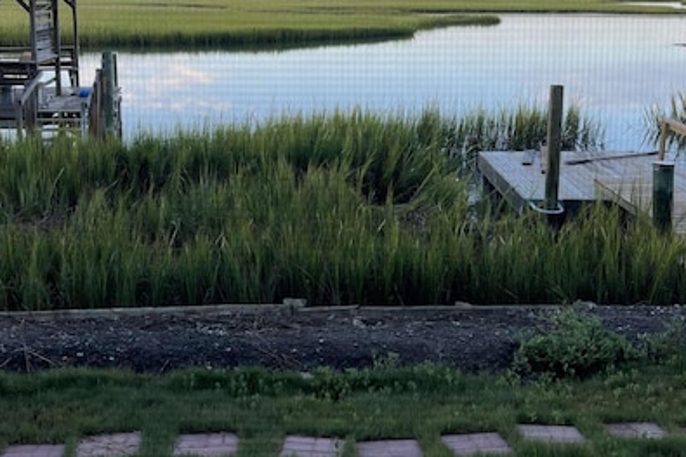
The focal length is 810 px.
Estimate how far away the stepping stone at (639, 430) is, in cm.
289.1
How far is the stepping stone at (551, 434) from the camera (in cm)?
284.8
